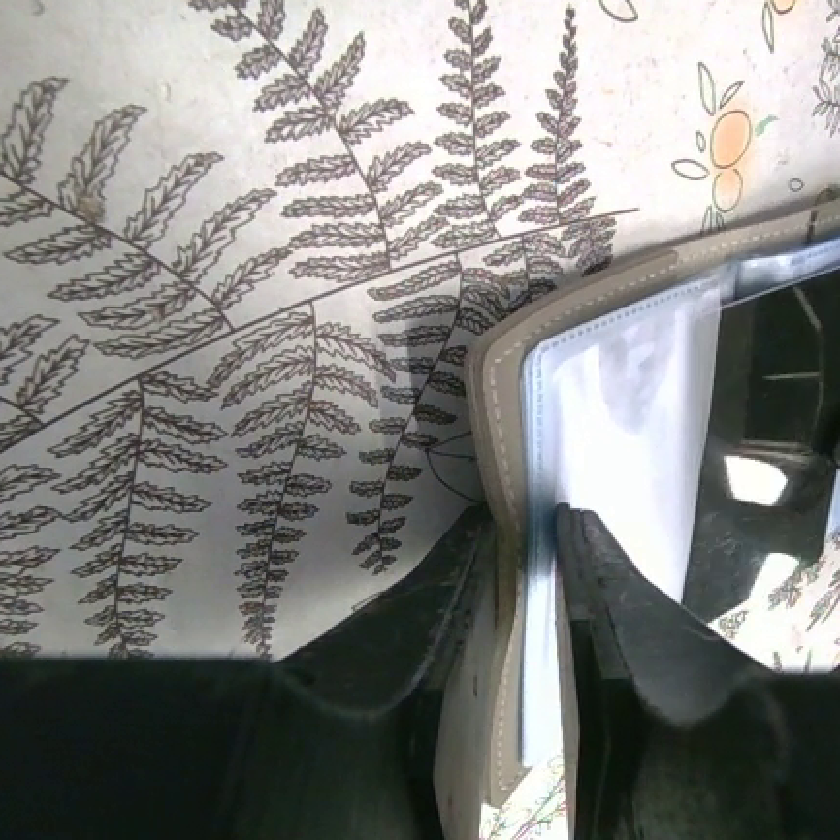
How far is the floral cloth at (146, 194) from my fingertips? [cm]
I'd put it at 8.2 cm.
